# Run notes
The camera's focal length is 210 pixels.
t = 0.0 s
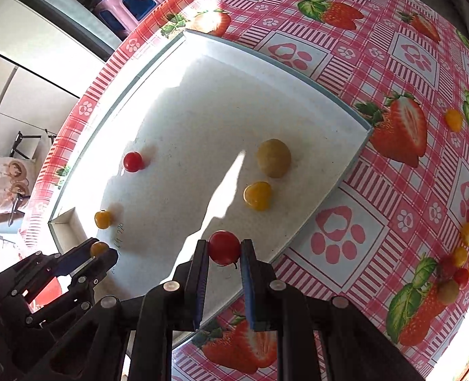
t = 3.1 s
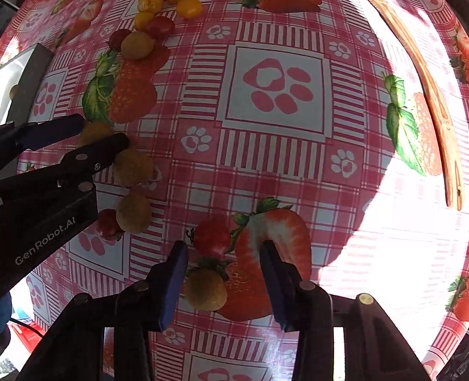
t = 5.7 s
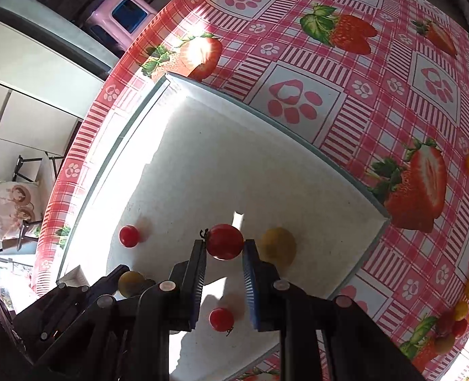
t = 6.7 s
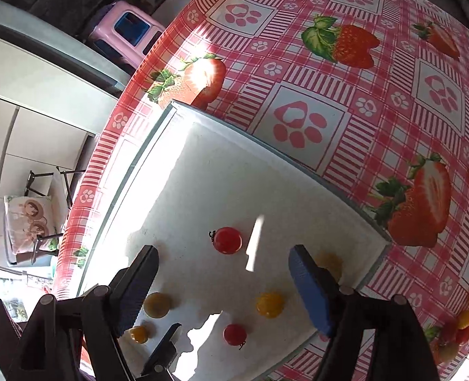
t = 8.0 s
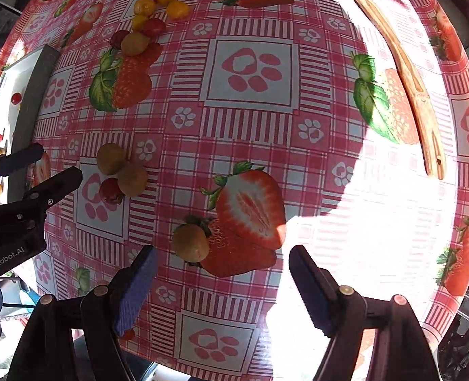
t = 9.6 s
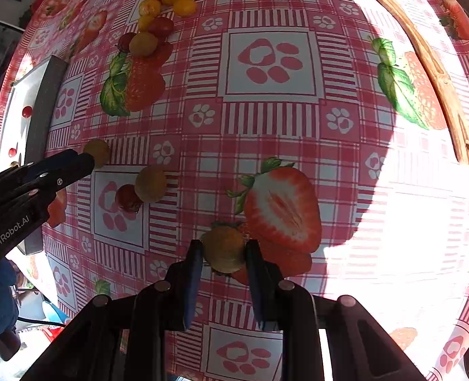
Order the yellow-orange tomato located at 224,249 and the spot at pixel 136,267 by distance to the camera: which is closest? The yellow-orange tomato located at 224,249, it seems.
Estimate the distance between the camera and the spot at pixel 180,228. About 0.150 meters.
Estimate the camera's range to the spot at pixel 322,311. Close to 0.064 meters.
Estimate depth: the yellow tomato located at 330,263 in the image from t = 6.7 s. About 0.141 meters from the camera.
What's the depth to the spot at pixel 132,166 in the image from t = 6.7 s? I'd say 0.181 meters.
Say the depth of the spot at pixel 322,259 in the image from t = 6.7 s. The depth is 0.143 meters.
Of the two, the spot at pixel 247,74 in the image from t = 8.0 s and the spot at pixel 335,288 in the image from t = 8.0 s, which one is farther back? It would be the spot at pixel 247,74 in the image from t = 8.0 s.
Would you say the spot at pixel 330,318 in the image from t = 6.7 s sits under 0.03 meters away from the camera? no
